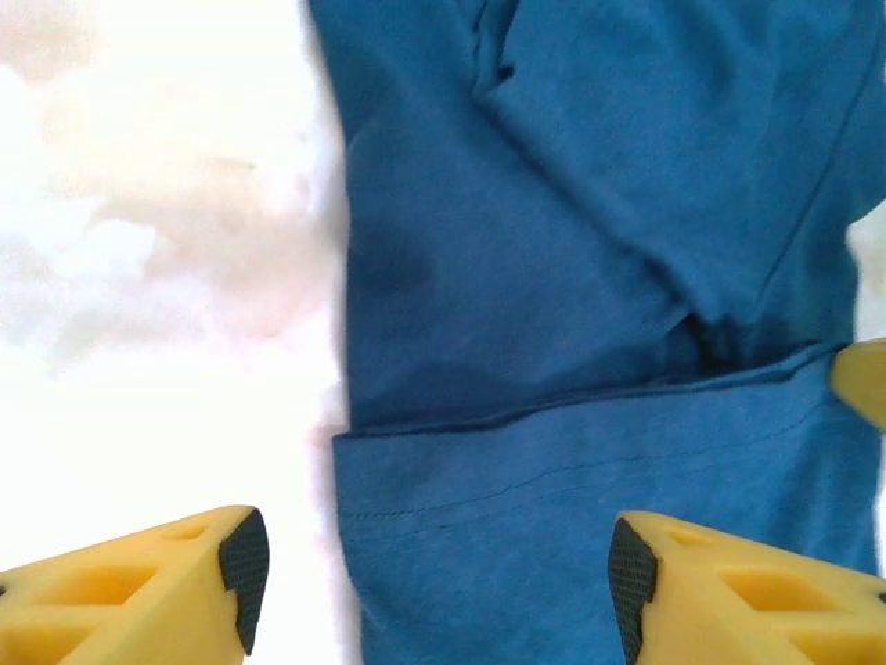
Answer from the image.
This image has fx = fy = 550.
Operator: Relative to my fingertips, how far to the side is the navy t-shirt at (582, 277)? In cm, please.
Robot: Right by 4.5 cm
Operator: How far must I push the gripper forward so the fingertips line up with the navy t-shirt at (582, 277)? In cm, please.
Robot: 9.4 cm
